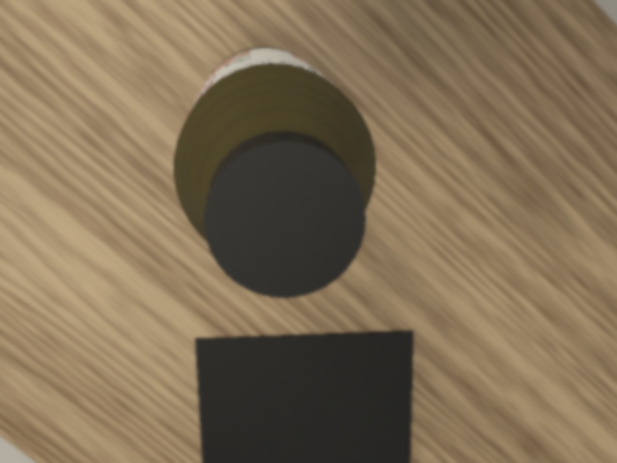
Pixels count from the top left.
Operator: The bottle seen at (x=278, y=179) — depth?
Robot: 14.2 cm
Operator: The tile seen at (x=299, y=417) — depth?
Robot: 32.9 cm
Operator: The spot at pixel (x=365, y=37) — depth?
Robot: 29.1 cm
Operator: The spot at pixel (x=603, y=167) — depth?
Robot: 31.2 cm
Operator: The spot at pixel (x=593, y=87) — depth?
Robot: 30.3 cm
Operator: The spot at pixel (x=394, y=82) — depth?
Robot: 29.6 cm
